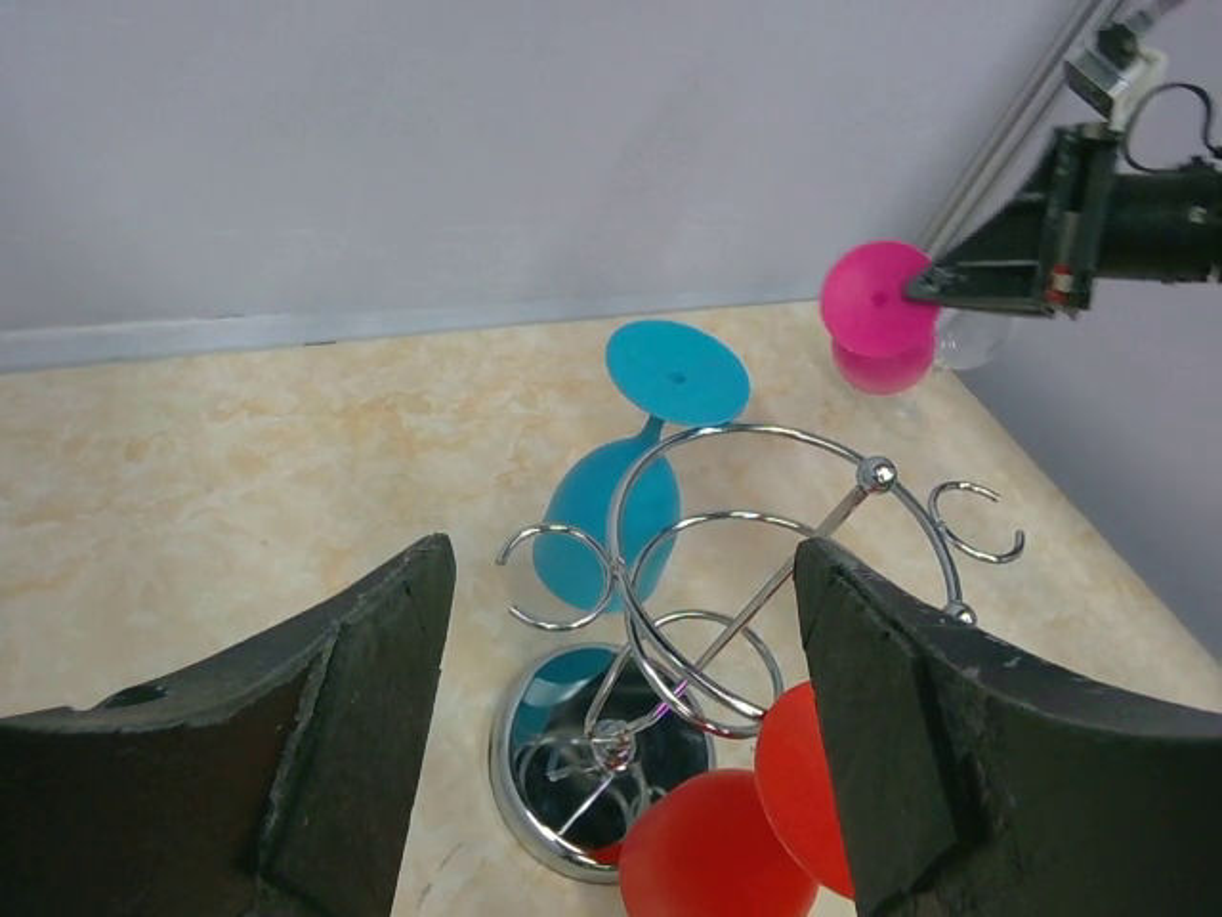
Depth to the blue disc, please. (Unit: mm) Answer in a sentence.
From the viewpoint of this photo, the blue disc is 375 mm away.
How much jaw opening does the blue disc require? (Unit: mm) Answer in a sentence.
Width-wise, the blue disc comes in at 75 mm.
